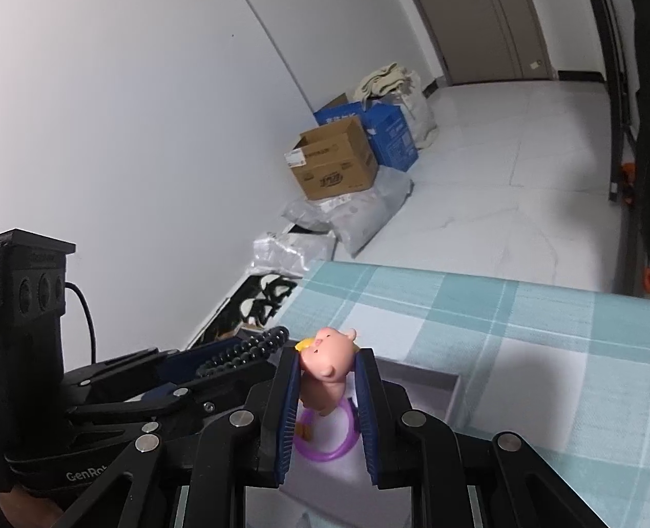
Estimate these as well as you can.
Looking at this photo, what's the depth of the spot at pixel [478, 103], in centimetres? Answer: Estimated at 155.5 centimetres.
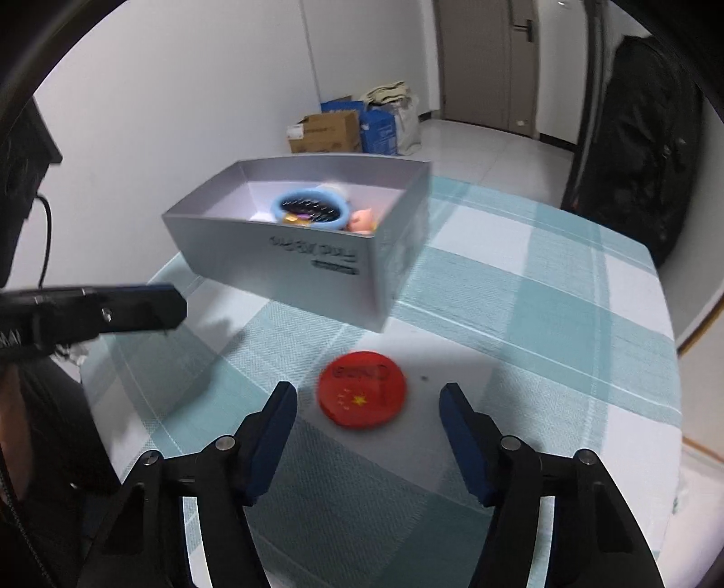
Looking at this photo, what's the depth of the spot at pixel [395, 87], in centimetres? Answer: Estimated at 103.0 centimetres.
